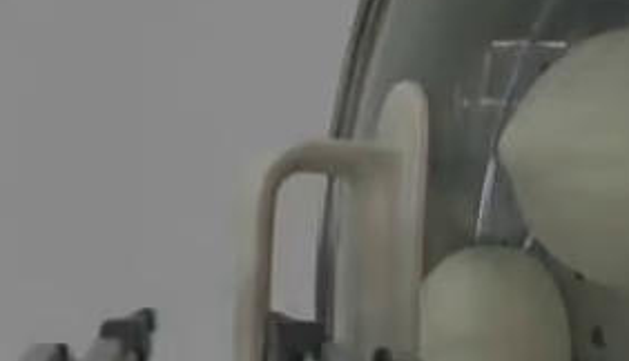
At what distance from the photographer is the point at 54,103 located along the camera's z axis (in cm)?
52.8

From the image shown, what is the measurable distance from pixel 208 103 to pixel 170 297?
147 millimetres

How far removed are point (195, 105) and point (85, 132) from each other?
0.085m

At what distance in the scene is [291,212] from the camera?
0.566m

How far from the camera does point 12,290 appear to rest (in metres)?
0.510

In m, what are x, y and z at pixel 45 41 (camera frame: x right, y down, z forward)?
(-0.203, -0.105, 0.529)

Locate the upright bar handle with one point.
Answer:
(384, 232)

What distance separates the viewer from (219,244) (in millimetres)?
547

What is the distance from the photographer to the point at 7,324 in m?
0.507

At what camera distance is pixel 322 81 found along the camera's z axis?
576 millimetres

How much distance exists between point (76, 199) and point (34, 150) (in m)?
0.049

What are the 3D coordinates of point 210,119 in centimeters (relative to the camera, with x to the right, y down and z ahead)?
(-7.9, -4.6, 55.2)

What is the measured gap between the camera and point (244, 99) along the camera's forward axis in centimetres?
55.9

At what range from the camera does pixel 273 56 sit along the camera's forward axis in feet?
1.860
